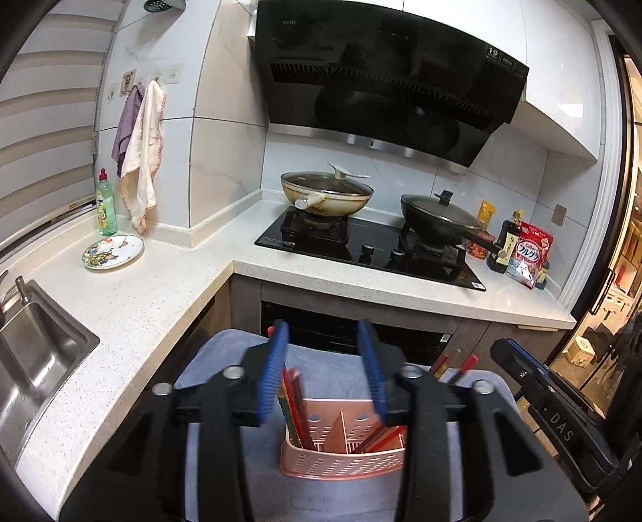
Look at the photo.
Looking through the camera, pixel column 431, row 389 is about 67 millimeters away.
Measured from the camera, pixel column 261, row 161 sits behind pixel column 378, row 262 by 305 millimeters.
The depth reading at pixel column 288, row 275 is 615 millimeters.
